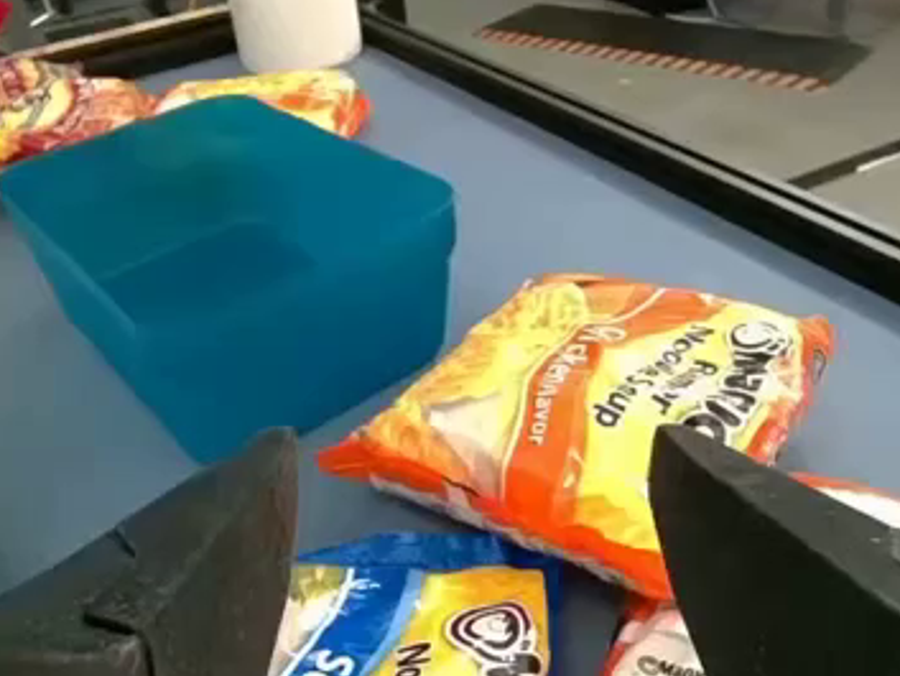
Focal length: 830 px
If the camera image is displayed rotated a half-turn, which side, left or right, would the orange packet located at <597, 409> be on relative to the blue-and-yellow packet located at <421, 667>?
Left.
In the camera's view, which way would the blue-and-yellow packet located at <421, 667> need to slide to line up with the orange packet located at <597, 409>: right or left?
Right.
